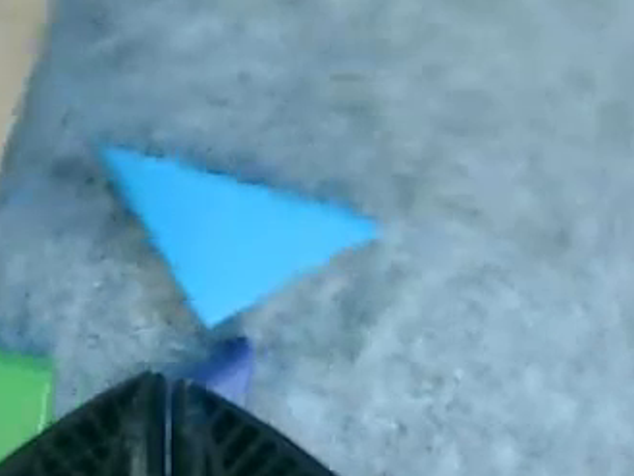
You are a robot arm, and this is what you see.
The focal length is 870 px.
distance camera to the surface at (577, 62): 157mm
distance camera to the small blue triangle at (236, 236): 141mm
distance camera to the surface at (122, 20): 139mm
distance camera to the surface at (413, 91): 152mm
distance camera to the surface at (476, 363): 164mm
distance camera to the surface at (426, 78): 152mm
